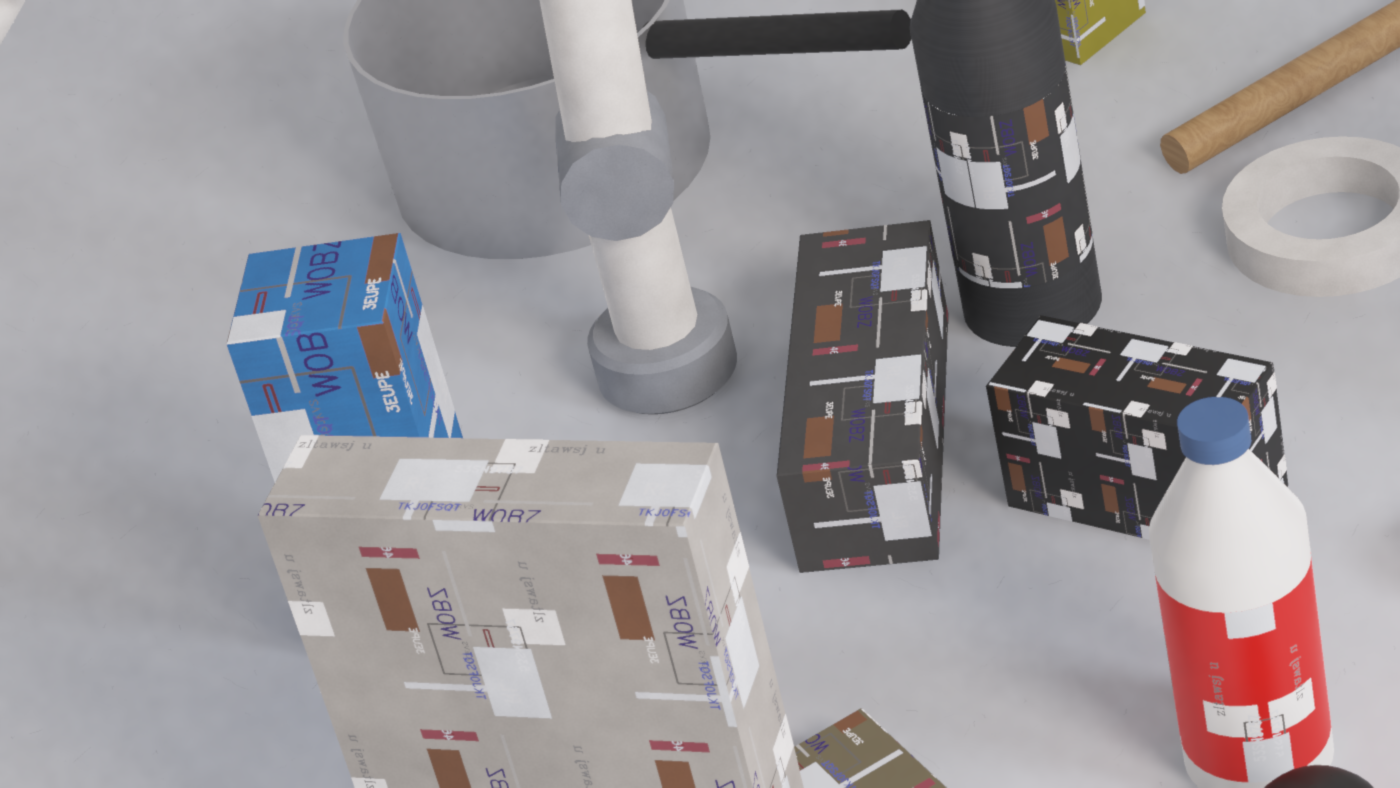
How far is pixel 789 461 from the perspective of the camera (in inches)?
68.16

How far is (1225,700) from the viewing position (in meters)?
1.539

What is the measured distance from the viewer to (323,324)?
165.5 centimetres

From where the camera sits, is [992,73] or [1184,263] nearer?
[992,73]

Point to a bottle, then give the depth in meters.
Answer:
(1238,609), 1.504 meters

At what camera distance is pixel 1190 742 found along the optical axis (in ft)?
5.170

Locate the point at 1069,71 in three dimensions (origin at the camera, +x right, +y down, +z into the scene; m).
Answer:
(0.220, -0.192, 2.076)

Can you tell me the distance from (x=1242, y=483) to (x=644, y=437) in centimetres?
47.0

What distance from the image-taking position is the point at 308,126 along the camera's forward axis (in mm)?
2196

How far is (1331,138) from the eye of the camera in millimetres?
1928

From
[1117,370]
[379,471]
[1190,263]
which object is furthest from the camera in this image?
[1190,263]

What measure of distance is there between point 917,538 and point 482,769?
330mm

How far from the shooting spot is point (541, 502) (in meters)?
1.402

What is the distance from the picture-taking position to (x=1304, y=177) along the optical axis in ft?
6.308

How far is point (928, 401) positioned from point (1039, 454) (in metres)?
0.072

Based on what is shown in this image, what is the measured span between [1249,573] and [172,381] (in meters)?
0.749

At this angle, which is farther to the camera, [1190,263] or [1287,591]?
[1190,263]

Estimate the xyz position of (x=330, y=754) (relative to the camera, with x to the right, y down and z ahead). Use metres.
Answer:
(-0.183, 0.178, 1.727)
